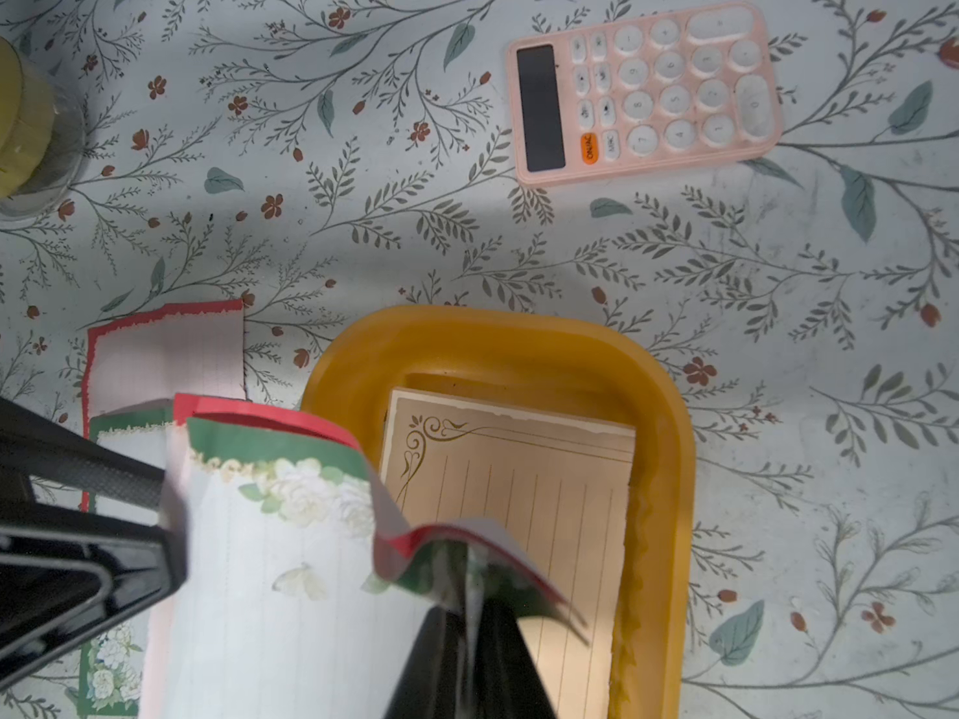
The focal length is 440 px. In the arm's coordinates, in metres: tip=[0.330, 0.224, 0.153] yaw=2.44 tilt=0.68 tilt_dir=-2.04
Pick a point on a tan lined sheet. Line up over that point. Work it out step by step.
Tan lined sheet: at (544, 484)
Where the gripper would land: (478, 631)
Error right in the picture ≈ 0.011 m
Error up in the picture ≈ 0.027 m
Picture right, in the arm's axes = (cos(yaw), sin(yaw)) = (cos(2.44), sin(2.44)) = (-0.764, 0.645)
Picture up, in the arm's axes = (-sin(yaw), cos(yaw)) = (-0.645, -0.764)
Move = error right × picture right + error up × picture up = 0.011 × (-0.764, 0.645) + 0.027 × (-0.645, -0.764) = (-0.026, -0.014) m
New position = tip + move = (0.330, 0.224) + (-0.026, -0.014) = (0.304, 0.210) m
Length of the move = √((-0.026)² + (-0.014)²) = 0.030 m
Lined up before moving (within 0.02 m)? 0.030 ≥ 0.02, so no
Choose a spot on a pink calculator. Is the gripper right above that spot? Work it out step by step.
Pink calculator: at (643, 87)
Where the gripper would land: (478, 631)
Error right in the picture ≈ 0.070 m
Error up in the picture ≈ 0.230 m
Picture right, in the arm's axes = (cos(yaw), sin(yaw)) = (cos(2.44), sin(2.44)) = (-0.764, 0.645)
Picture up, in the arm's axes = (-sin(yaw), cos(yaw)) = (-0.645, -0.764)
Move = error right × picture right + error up × picture up = 0.070 × (-0.764, 0.645) + 0.230 × (-0.645, -0.764) = (-0.202, -0.131) m
New position = tip + move = (0.330, 0.224) + (-0.202, -0.131) = (0.128, 0.093) m
Length of the move = √((-0.202)² + (-0.131)²) = 0.241 m
Lined up (within 0.02 m)? 0.241 ≥ 0.02, so no
